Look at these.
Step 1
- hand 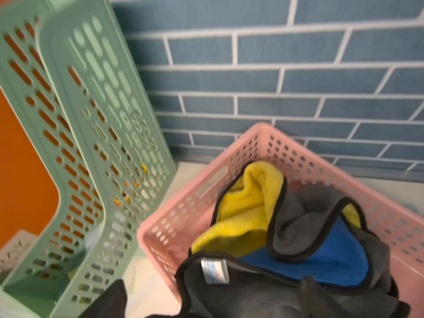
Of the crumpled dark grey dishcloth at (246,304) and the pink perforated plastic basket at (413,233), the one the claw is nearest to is the crumpled dark grey dishcloth.
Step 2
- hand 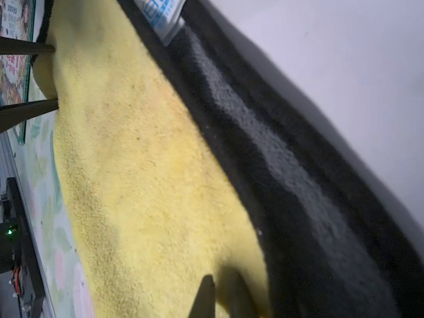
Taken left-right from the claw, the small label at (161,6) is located 2.5 cm to the left.
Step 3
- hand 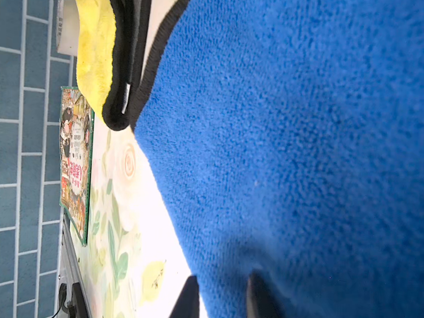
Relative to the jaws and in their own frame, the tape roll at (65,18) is 19.8 cm to the left, 7.1 cm up and 29.6 cm forward.
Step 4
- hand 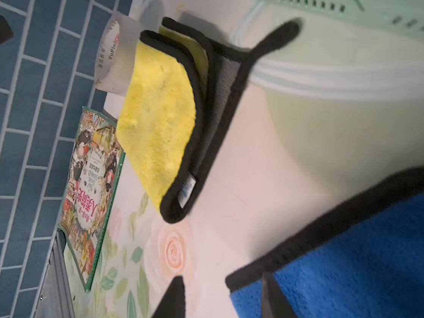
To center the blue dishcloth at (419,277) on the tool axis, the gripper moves 6.9 cm to the right and 1.0 cm up.
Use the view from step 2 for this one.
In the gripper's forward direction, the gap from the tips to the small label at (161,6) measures 6.3 cm.
